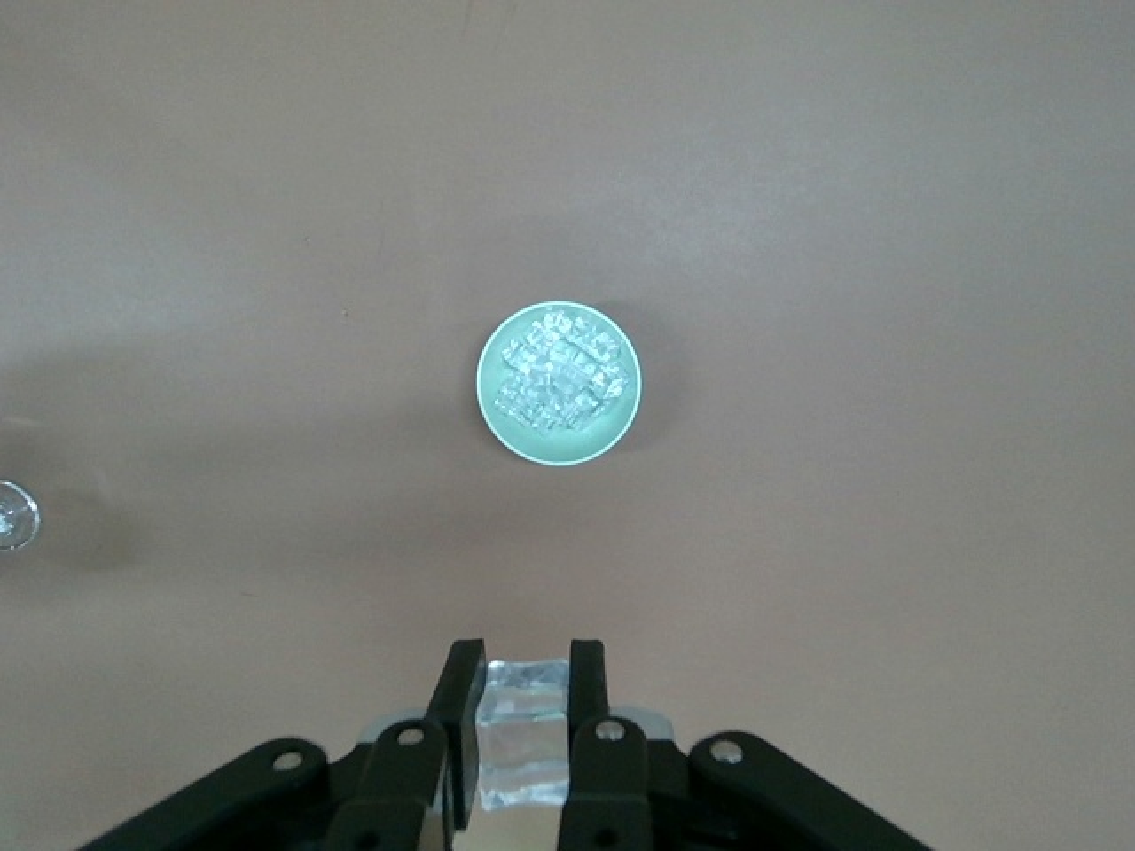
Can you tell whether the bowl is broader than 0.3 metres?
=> no
